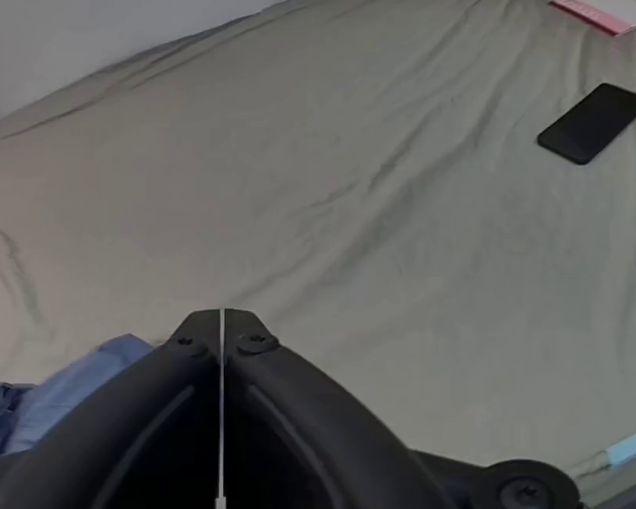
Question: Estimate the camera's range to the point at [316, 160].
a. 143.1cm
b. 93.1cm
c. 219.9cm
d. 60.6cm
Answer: d. 60.6cm

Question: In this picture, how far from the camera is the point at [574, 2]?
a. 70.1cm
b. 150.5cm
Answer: a. 70.1cm

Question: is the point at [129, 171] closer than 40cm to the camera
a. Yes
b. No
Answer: b. No

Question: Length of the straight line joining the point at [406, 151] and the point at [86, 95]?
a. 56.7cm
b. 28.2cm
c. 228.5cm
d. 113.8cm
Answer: d. 113.8cm

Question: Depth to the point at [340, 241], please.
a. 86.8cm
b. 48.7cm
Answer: b. 48.7cm

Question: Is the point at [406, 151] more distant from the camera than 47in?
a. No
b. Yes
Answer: a. No

